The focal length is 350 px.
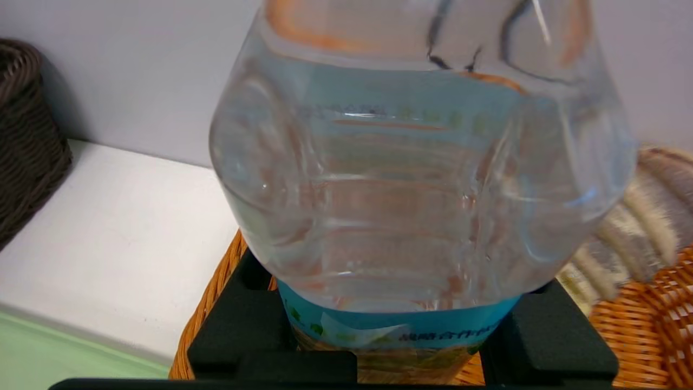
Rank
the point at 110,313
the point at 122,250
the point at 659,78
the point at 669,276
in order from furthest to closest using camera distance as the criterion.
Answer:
the point at 122,250, the point at 110,313, the point at 669,276, the point at 659,78

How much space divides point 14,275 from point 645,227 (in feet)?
1.362

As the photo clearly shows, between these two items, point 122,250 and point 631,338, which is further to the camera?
point 122,250

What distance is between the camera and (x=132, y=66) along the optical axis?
0.869ft

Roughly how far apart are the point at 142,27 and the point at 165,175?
141mm

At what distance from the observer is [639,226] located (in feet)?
0.580

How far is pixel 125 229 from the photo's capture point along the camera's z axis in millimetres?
296

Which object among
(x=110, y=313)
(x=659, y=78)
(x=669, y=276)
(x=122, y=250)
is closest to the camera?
(x=659, y=78)

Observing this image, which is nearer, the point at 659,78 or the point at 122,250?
the point at 659,78

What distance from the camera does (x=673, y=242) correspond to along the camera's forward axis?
176 mm

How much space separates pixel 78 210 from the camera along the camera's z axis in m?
0.308

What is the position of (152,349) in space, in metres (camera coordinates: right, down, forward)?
(-0.129, 0.098, 0.228)

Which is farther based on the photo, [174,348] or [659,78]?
[174,348]

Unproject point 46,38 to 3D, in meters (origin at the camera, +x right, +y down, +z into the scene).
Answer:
(-0.228, -0.122, 0.263)

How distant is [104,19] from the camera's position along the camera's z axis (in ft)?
0.778

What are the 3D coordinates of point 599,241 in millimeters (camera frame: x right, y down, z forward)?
(131, 22, 184)

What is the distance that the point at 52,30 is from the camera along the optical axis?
25.5 centimetres

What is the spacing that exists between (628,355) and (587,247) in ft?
0.311

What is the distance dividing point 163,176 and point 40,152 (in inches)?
3.59

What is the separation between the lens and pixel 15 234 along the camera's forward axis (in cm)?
28.9

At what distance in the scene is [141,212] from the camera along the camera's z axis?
1.008 ft

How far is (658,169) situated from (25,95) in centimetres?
40.4
